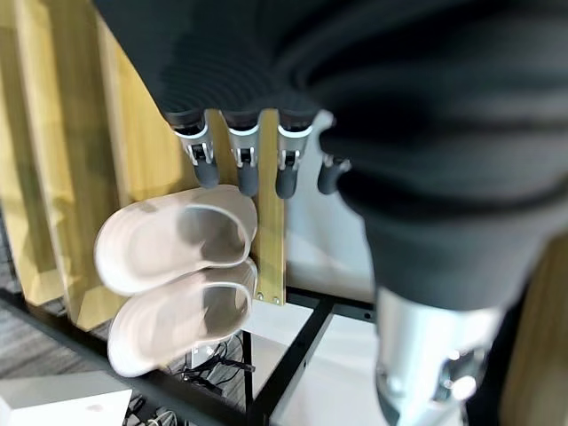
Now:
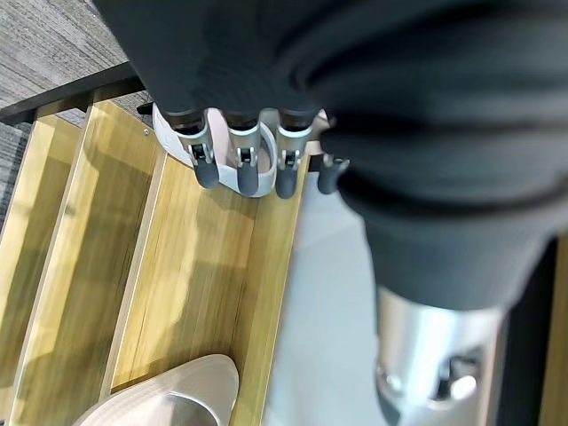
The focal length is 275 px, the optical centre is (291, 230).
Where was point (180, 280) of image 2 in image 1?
hidden
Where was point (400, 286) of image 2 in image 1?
on the gripper
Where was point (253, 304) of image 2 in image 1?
hidden
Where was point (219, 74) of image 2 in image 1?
on the gripper
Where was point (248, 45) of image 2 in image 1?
on the gripper
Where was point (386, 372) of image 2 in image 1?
on the gripper
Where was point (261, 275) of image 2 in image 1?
hidden
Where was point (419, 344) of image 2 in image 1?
on the gripper
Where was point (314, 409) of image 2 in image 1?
[330, 221]
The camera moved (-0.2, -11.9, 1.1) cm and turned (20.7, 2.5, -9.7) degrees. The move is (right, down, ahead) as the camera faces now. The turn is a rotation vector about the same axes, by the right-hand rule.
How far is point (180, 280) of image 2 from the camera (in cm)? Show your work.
In image 1: hidden, so can't triangulate
Depth: about 35.8 cm
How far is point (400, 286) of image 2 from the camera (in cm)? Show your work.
In image 1: it moves with the camera, so can't triangulate
Depth: about 6.9 cm
